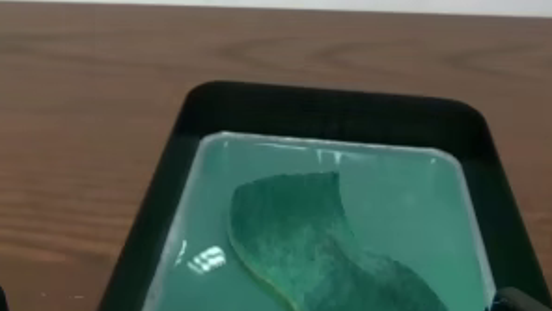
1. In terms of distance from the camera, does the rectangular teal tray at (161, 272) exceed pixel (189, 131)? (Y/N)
N
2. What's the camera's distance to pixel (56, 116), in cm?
43.3 cm
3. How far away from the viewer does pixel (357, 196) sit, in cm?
36.9 cm
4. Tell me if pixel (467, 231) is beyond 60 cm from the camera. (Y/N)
N
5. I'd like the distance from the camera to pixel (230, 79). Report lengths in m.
0.488 m
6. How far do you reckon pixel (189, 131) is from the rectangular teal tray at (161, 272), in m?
0.115 m
